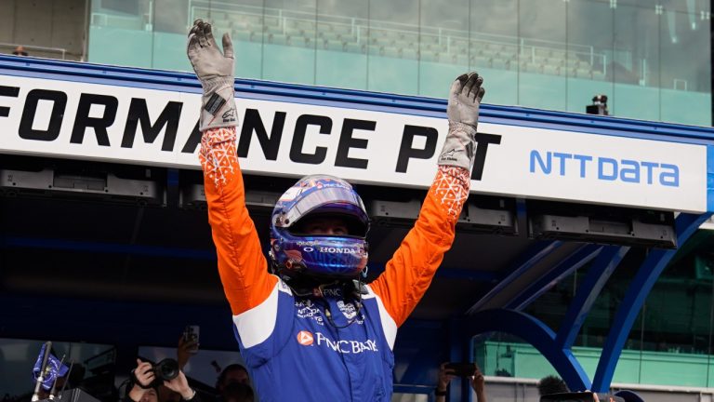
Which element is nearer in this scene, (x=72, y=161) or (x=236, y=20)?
(x=72, y=161)

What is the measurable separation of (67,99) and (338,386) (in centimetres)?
422

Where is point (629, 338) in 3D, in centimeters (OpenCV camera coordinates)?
(396, 199, 1678)

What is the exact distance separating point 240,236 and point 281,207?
279 millimetres

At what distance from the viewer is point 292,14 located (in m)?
15.8

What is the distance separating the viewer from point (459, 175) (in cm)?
433

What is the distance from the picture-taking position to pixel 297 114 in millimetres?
7688

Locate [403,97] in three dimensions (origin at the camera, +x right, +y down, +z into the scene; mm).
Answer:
(316, -711, 7941)

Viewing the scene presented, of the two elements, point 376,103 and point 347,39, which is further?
point 347,39

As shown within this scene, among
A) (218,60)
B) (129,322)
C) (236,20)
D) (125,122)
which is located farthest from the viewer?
(236,20)

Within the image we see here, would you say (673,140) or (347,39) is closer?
(673,140)

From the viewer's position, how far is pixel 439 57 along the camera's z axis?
16.5 metres

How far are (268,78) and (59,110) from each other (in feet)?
27.2

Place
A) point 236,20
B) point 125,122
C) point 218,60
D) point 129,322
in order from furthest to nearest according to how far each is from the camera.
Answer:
point 236,20, point 129,322, point 125,122, point 218,60

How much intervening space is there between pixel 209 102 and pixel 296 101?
388cm

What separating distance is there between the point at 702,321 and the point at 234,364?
9132 millimetres

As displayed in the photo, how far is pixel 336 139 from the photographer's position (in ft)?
25.3

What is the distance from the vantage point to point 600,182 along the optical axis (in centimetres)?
814

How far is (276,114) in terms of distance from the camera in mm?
7648

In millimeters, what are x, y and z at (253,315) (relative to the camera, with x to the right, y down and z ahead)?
(-339, 376, 3787)

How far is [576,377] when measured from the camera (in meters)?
10.0

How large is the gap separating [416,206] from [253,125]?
1292 mm

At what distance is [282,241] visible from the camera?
3.92m
